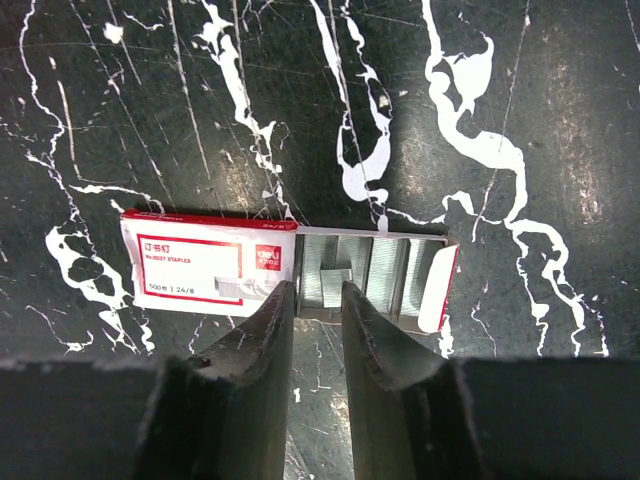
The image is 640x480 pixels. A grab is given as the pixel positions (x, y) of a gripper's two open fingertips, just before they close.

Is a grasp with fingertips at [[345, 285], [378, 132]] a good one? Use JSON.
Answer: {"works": false, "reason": "slips"}

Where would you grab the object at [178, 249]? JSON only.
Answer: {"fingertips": [[286, 330], [293, 194]]}

